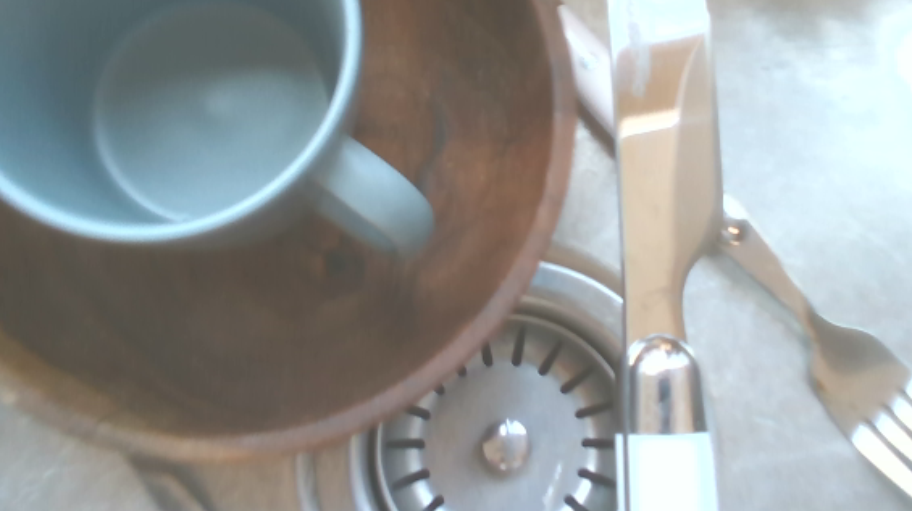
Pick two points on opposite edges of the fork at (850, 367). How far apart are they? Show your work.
True span ~ 2.4 cm
Opposite edges: (820, 398), (877, 341)
Span in the image = sqrt((877 - 820)**2 + (398 - 341)**2) = 81 px
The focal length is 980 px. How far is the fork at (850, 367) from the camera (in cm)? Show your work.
Depth = focal length * true span / span in the image = 980 * 2.4 / 81 = 29.0 cm
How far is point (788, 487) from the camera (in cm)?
28.1
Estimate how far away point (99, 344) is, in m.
0.251
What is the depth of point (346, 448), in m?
0.279
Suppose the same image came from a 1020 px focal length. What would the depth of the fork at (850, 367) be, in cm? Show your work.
Depth = focal length * true span / span in the image = 1020 * 2.4 / 81 = 30.2 cm
